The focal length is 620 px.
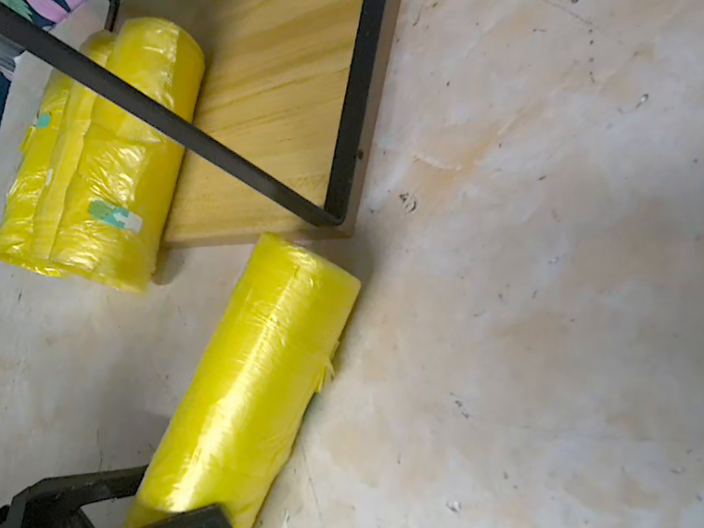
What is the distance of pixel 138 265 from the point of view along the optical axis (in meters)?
0.328

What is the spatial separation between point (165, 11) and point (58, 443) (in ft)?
0.945

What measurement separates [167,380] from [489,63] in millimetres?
212

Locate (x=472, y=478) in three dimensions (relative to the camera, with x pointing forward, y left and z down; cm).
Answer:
(21.2, -4.0, 6.8)

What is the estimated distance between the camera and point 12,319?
0.489 m

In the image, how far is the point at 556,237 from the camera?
224 mm

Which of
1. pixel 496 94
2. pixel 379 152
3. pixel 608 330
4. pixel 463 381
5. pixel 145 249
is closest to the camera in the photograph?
pixel 608 330

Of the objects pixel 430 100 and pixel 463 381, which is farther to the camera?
pixel 430 100

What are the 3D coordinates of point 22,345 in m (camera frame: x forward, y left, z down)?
(0.459, 0.261, 0.060)

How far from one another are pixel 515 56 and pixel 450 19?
41 mm

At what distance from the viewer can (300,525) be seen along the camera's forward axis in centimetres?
24.6

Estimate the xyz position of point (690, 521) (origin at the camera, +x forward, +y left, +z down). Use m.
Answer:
(0.174, -0.089, 0.065)

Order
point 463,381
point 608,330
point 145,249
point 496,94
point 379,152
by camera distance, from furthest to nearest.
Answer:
point 145,249, point 379,152, point 496,94, point 463,381, point 608,330

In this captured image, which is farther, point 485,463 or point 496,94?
point 496,94

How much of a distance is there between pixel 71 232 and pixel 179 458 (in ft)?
0.491

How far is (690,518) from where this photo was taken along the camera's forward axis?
175 mm

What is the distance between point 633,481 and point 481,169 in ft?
0.382

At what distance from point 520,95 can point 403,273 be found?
7.4 centimetres

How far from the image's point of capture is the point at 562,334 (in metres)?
0.212

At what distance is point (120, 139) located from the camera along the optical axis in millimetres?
327

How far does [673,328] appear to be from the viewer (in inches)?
7.63

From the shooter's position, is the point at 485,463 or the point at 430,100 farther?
the point at 430,100

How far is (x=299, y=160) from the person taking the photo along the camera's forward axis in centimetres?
30.2
